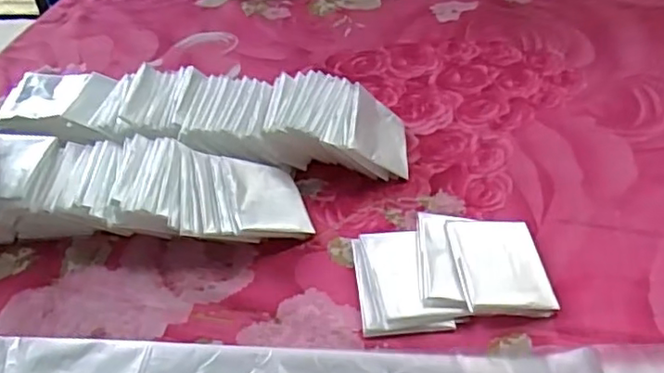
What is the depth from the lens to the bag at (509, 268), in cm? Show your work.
Edges: (446, 222), (559, 309)
Actual size parallel to the image plane ≈ 10.6 cm
Size in the image = √((559 − 446)² + (309 − 222)²) = 143 px
Focal length ≈ 620 px
Depth = focal length × actual size / size in the image = 620 × 10.6 / 143 = 46.0 cm
